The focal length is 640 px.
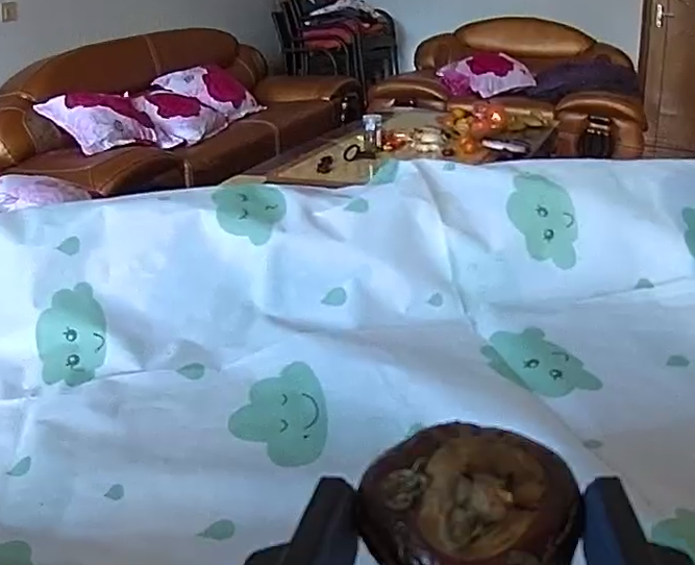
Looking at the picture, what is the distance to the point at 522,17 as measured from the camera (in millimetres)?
3896

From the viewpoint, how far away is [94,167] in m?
2.058

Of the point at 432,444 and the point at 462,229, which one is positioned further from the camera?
the point at 462,229

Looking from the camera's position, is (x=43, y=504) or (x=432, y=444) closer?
(x=432, y=444)

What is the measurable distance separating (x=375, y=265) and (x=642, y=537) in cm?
27.0

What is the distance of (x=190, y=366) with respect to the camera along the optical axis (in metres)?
0.316

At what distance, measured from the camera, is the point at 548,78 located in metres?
3.307

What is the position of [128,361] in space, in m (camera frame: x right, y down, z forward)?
(-0.115, 0.038, 0.317)

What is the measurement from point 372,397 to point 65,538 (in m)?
0.144

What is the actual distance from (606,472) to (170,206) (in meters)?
0.271

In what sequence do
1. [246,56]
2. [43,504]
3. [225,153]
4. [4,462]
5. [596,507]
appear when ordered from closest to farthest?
[596,507] < [43,504] < [4,462] < [225,153] < [246,56]

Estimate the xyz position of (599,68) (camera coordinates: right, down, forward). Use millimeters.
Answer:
(1384, -1252, 3288)

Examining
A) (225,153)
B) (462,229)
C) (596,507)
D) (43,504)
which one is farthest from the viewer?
(225,153)

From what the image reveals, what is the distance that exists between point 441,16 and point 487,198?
13.642 ft

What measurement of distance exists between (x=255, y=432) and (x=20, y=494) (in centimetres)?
10.9

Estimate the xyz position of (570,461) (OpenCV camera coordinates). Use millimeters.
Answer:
(82, 67, 220)

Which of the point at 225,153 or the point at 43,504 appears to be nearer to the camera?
the point at 43,504

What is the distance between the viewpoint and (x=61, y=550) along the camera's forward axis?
204 mm

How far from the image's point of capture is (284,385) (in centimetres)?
29.5

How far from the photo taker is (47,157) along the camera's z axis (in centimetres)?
216.8

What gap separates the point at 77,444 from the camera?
26.1 centimetres

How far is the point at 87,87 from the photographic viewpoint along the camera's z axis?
258.6 cm

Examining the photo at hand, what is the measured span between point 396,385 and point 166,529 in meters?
0.118
